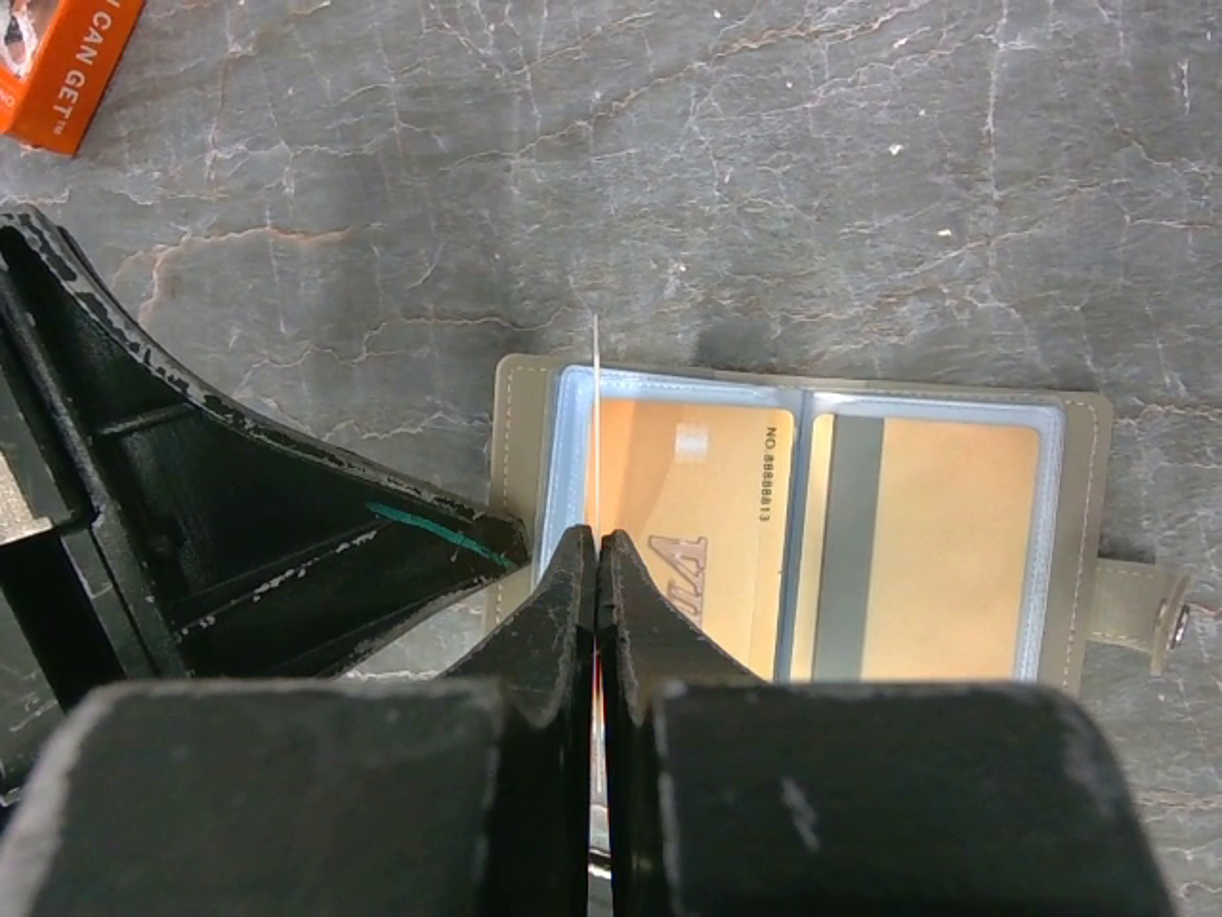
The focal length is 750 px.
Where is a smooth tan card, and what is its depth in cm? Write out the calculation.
Pixel: (957, 482)
Endpoints: (872, 546), (1026, 560)
Apparent span = sqrt((1026 - 872)^2 + (560 - 546)^2) = 155 px
Physical span ≈ 3.8 cm
Distance from the camera = focal length * physical span / apparent span = 750 * 3.8 / 155 = 18.4 cm
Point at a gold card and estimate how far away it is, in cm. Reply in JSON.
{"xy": [694, 472], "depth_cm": 19.5}
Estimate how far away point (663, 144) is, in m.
0.214
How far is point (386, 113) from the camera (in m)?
0.238
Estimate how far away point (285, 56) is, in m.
0.248
